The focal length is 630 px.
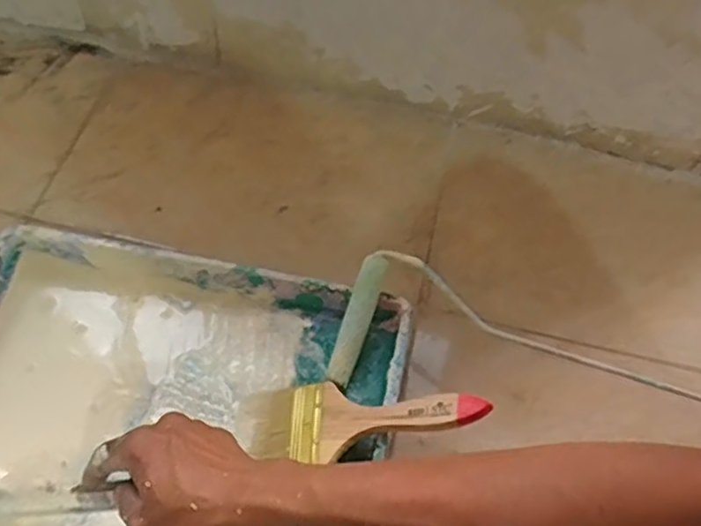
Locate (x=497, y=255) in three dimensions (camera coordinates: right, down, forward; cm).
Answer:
(14.4, -0.7, 62.1)

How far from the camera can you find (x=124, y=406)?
500mm

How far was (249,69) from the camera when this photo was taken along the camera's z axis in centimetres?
71.1

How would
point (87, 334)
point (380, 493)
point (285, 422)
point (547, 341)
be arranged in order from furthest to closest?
1. point (547, 341)
2. point (87, 334)
3. point (285, 422)
4. point (380, 493)

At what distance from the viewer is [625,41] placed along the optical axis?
1.866ft

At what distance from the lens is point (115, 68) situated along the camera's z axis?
720 millimetres

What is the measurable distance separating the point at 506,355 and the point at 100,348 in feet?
1.145

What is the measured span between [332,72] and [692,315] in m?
0.440

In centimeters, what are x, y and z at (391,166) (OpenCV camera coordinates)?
(4.3, -10.3, 67.5)

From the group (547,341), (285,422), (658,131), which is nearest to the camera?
(285,422)

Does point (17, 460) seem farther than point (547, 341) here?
No

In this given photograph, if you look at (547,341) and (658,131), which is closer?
(547,341)

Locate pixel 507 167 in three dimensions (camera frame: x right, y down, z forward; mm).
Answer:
(167, -102, 677)

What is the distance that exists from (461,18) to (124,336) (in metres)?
0.426

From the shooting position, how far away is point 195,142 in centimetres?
66.9

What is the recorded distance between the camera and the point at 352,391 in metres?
0.497

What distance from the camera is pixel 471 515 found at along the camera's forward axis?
30.5 centimetres

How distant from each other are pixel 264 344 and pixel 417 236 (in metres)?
0.200

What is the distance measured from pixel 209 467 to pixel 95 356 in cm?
20.8

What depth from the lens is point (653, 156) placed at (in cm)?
67.3

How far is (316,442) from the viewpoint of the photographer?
0.447 m

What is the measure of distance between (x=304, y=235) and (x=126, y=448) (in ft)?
1.002

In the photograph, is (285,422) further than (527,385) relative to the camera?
No
